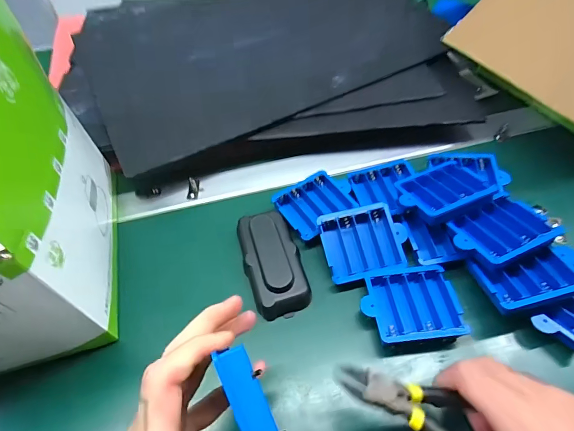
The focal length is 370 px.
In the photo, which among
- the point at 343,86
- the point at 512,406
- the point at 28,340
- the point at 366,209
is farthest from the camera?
the point at 343,86

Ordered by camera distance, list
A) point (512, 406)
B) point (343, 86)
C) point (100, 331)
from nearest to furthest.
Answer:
point (512, 406), point (100, 331), point (343, 86)

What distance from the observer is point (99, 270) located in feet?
1.04

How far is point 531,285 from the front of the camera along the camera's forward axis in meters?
0.30

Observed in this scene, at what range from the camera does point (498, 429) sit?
0.20 metres

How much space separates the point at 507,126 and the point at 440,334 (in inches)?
11.62

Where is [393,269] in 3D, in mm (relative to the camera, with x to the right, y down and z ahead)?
(95, 48, 333)

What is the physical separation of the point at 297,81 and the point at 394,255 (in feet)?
0.81

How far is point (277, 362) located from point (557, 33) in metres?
0.45

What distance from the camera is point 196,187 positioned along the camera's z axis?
428 mm

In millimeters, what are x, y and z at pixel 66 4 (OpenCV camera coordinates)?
(-523, -499, 884)

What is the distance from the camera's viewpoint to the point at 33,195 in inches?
9.43

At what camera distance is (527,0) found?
1.347 ft

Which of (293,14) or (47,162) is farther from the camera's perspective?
(293,14)

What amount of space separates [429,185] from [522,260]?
102 mm

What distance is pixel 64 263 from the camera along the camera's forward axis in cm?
26.4

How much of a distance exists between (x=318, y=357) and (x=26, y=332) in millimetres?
224

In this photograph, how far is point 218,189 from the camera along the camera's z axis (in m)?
0.44

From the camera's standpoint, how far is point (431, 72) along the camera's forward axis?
1.528 ft

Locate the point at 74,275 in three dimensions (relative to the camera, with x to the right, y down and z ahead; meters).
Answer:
(-0.156, 0.044, 0.274)

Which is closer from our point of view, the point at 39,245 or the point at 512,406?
the point at 512,406

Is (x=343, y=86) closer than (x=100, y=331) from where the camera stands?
No
